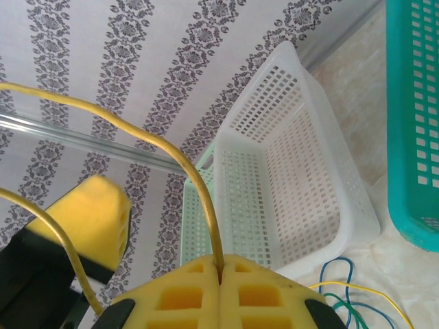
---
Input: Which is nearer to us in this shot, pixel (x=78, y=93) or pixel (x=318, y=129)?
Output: Pixel (x=318, y=129)
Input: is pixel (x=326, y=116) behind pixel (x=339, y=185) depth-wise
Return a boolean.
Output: True
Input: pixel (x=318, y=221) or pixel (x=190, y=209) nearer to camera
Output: Pixel (x=318, y=221)
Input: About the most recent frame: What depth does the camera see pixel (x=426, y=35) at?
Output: Approximately 243 millimetres
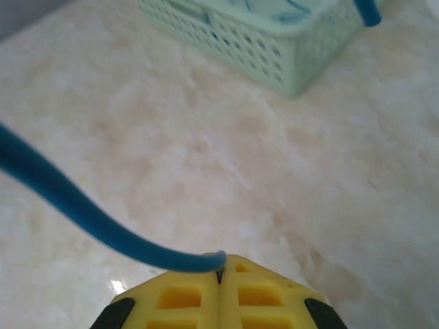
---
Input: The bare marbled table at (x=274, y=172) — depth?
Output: Approximately 220 millimetres
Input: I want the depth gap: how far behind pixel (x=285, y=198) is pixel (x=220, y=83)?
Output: Approximately 67 millimetres
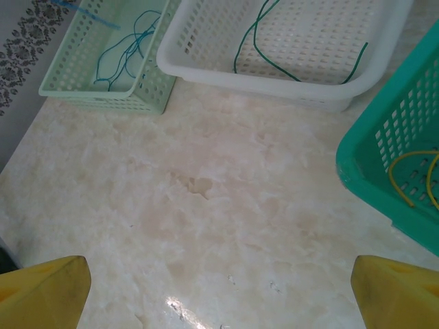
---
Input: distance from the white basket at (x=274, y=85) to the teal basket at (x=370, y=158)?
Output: Approximately 106 millimetres
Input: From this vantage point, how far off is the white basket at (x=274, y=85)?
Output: Approximately 254 millimetres
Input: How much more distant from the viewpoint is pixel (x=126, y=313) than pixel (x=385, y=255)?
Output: Approximately 101 millimetres
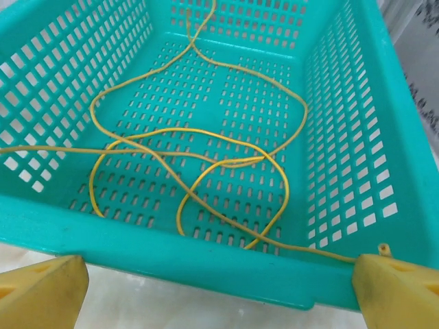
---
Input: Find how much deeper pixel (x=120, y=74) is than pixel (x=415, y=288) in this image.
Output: Approximately 221 millimetres
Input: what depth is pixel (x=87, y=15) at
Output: Approximately 230 millimetres
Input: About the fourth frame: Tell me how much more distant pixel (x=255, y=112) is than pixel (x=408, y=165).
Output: Approximately 158 millimetres
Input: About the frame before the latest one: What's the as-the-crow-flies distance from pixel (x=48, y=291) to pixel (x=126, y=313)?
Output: Approximately 342 millimetres
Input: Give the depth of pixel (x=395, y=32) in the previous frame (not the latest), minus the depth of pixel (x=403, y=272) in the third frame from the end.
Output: 47 millimetres
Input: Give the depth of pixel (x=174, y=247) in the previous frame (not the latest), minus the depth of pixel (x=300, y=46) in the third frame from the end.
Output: 173 millimetres
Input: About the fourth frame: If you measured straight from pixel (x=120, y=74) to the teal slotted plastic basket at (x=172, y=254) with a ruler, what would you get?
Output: Approximately 247 millimetres
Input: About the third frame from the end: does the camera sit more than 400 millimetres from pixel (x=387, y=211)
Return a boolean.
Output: False
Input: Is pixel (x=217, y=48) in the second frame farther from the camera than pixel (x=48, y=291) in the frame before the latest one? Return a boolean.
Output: True
